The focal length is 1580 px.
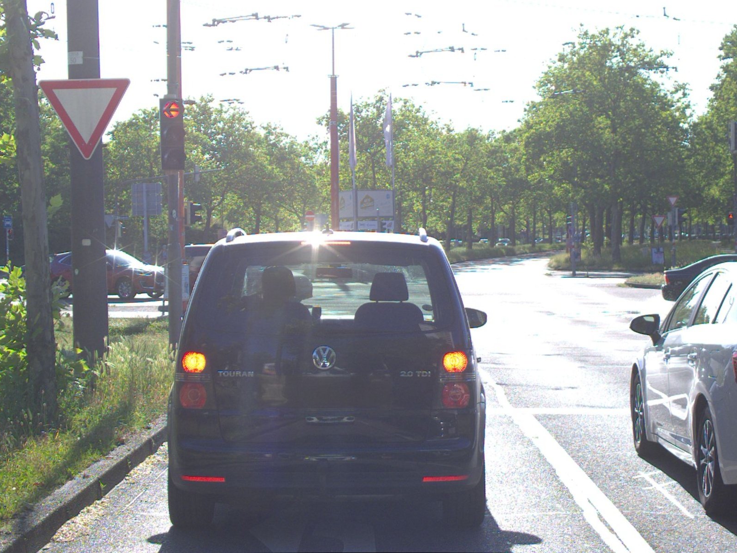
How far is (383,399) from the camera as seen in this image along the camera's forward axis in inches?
316

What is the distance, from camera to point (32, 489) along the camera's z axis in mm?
9134

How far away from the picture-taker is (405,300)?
26.4ft

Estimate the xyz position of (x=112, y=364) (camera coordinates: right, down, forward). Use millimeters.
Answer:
(-2272, 777, 14002)

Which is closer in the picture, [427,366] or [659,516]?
[427,366]

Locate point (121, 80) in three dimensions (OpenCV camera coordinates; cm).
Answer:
(-227, -178, 1451)

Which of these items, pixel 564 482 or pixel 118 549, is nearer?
pixel 118 549

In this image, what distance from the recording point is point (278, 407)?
784 cm

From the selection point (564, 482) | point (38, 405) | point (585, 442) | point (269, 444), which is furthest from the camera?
point (585, 442)

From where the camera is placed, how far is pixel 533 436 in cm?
1321

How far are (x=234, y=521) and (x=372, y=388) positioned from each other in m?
1.24

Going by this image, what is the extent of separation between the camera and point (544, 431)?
13.2m

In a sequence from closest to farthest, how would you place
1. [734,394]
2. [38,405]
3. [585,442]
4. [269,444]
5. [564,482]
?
[269,444], [734,394], [564,482], [38,405], [585,442]

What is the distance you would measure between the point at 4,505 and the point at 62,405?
3843mm

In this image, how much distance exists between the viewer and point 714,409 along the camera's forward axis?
9353 mm

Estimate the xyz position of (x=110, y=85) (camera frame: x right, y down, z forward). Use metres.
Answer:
(-2.37, -1.74, 14.50)

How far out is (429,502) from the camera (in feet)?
27.8

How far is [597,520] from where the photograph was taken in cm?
888

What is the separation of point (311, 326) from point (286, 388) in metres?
2.10

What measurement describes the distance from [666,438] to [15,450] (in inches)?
180

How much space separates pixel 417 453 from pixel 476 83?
28925mm

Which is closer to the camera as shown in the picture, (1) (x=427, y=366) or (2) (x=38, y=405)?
(1) (x=427, y=366)

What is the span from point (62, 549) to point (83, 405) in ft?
13.5
